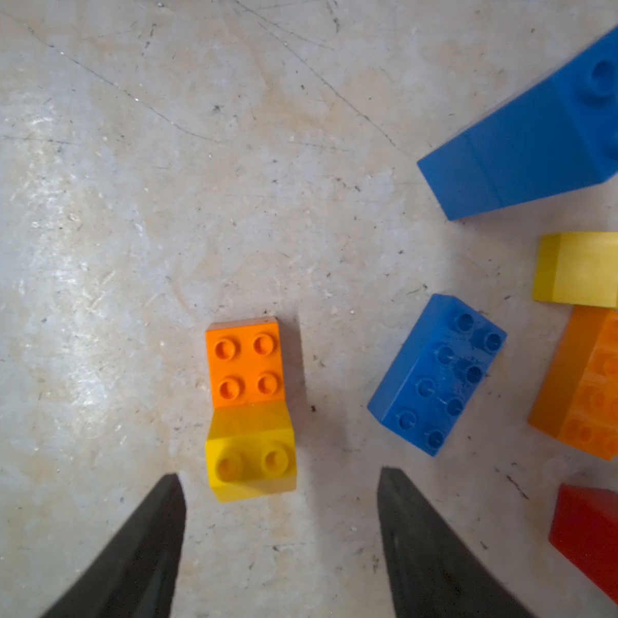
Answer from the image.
Operator: Does the direction the gripper faces take it within 5 cm of the blue brick near (451, 346)? Format: JSON
Robot: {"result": false}
Operator: How much distance separates the camera from the blue brick near (451, 346), in cm? Format: JSON
Robot: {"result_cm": 16.0}
Operator: how far away is the orange brick near (610, 348) from the camera in this shot
(Unit: cm) Format: JSON
Robot: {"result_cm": 16.7}
Operator: In this wrist-cam shot, is the orange brick near (610, 348) right of the fingers? Format: JSON
Robot: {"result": true}
Operator: How far to go forward till I'm level with the yellow brick near (252, 439), in cm? Format: JSON
Robot: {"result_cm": 3.1}
